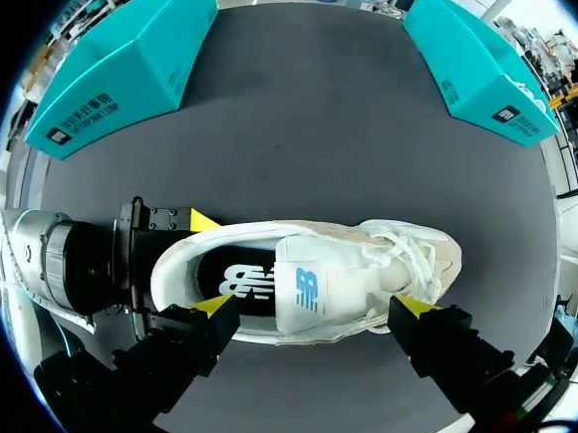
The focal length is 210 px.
Who is nearer to the camera, the dark insole @ 239,278 or the tongue @ 307,293? Format: JSON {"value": "tongue"}
Range to point 428,365? I need it in millimeters. A rough figure will do. Format: JSON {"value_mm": 55}
Is point 222,376 in excess of 100mm from the lens? Format: JSON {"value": true}
